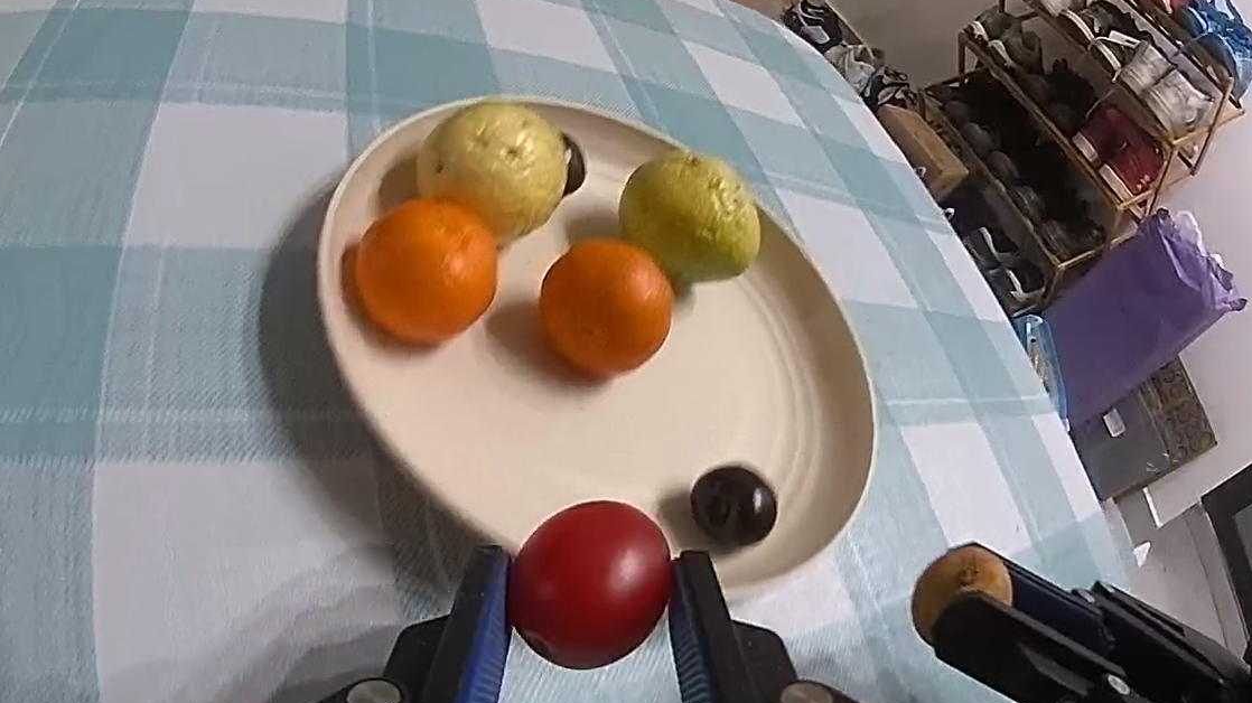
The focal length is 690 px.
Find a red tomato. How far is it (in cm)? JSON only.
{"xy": [590, 581], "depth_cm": 12.0}
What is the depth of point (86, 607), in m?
0.134
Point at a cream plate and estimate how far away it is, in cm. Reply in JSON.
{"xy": [610, 428], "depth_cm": 23.3}
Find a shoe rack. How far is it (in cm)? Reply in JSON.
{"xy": [1092, 103], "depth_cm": 134.7}
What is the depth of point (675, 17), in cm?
48.5
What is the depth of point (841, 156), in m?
0.469
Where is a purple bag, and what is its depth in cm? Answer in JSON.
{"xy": [1137, 299], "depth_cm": 123.1}
